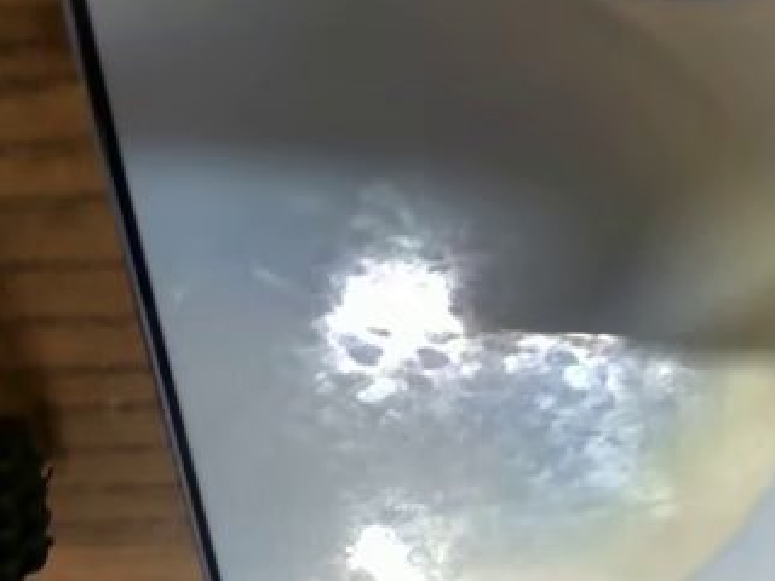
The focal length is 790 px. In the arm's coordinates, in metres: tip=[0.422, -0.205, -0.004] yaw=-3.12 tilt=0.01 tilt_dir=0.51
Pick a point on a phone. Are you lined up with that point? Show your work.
Phone: pixel (538, 15)
Spot straight below the gripper: (417, 465)
Offset right in the image ≈ 0.009 m
Offset up in the image ≈ 0.057 m
Image right, in the arm's axes = (cos(yaw), sin(yaw)) = (cos(-3.12), sin(-3.12)) = (-1.000, -0.022)
Image up, in the arm's axes = (-sin(yaw), cos(yaw)) = (0.022, -1.000)
Move = offset right × image right + offset up × image up = 0.009 × (-1.000, -0.022) + 0.057 × (0.022, -1.000) = (-0.008, -0.057) m
Target = tip + move = (0.422, -0.205) + (-0.008, -0.057) = (0.414, -0.262) m
Distance to move = √((-0.008)² + (-0.057)²) = 0.058 m
Lined up (within 0.02 m)? 0.058 ≥ 0.02, so no
